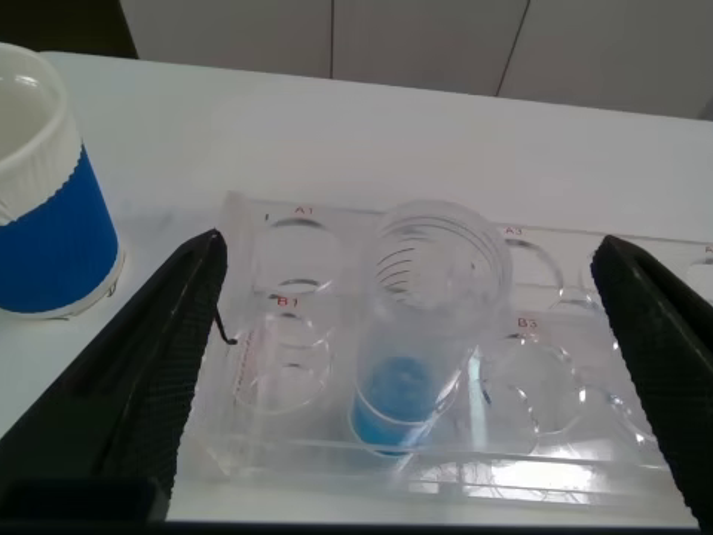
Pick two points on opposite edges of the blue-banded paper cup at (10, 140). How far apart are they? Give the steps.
Physical size ≈ 10.1 cm
Endpoints: (10, 46), (10, 311)
Apparent size = 311 - 46 = 265 px
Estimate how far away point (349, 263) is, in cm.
15.7
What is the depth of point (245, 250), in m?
0.156
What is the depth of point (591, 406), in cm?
19.0
